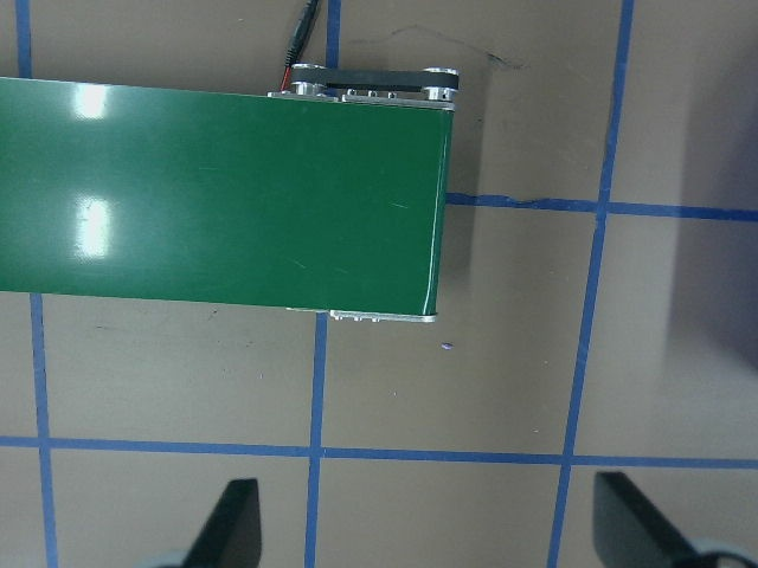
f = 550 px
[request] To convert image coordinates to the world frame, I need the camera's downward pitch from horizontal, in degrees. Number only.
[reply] 78
